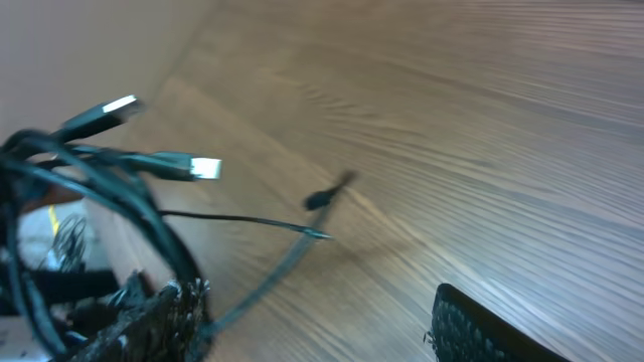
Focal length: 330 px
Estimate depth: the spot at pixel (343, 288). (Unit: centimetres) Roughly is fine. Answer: around 44 centimeters
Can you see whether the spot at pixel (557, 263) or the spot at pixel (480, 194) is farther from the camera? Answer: the spot at pixel (480, 194)
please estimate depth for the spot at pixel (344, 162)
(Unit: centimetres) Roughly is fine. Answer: around 51 centimeters
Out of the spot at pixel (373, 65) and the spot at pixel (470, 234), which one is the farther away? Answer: the spot at pixel (373, 65)
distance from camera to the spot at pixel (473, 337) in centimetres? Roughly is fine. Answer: around 7 centimeters
